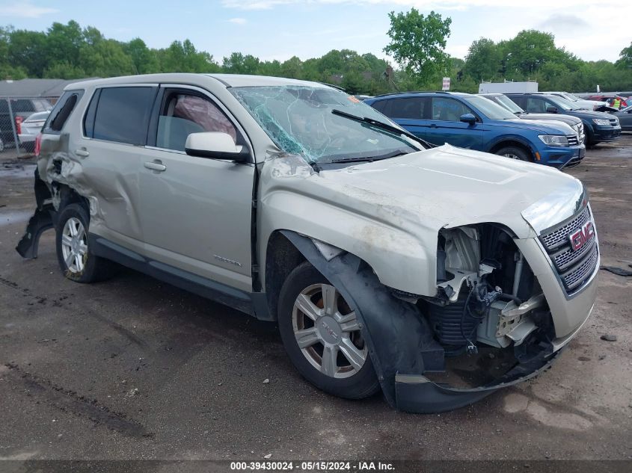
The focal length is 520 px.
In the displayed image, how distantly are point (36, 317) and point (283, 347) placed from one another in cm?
230

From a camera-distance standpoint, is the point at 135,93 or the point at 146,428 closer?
the point at 146,428

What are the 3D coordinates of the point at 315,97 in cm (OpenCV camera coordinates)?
(-1, -112, 421)

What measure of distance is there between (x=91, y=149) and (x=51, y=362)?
6.50 ft

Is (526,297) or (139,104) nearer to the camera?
(526,297)

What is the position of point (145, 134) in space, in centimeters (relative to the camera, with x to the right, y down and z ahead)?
(-139, -84, 429)

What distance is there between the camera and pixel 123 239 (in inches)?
180

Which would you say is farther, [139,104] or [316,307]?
[139,104]

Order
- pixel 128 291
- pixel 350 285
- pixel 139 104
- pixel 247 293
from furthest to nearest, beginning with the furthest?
1. pixel 128 291
2. pixel 139 104
3. pixel 247 293
4. pixel 350 285

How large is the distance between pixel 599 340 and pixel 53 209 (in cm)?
548

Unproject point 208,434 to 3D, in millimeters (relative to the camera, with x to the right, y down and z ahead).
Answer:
(-604, 1111, 2938)

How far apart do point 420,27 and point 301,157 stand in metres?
37.0

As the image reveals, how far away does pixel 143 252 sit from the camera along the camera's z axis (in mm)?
4367

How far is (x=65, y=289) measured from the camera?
5.27 metres

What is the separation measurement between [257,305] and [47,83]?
139ft

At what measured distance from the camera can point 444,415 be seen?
309 centimetres

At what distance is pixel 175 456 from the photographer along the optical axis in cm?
276

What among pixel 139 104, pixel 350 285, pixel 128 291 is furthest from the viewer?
pixel 128 291

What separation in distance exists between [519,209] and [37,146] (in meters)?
5.03

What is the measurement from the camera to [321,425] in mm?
3004

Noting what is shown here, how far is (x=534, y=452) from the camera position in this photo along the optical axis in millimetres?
2730

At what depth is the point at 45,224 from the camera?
5965 mm

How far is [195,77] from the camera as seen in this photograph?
4012mm
